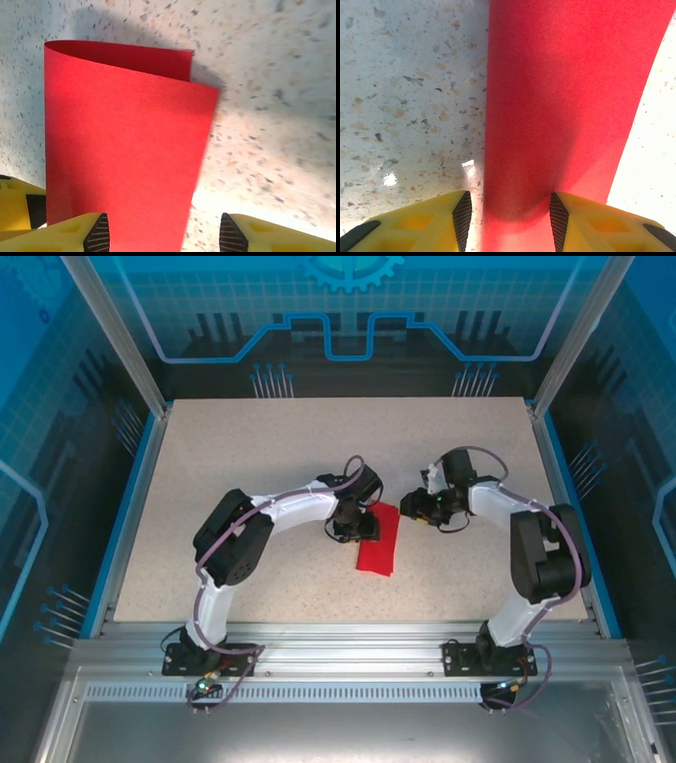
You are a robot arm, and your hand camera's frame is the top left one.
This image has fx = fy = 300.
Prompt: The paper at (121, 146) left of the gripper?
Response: Yes

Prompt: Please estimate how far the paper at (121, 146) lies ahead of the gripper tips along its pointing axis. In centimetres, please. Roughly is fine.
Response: I'd say 6 centimetres.

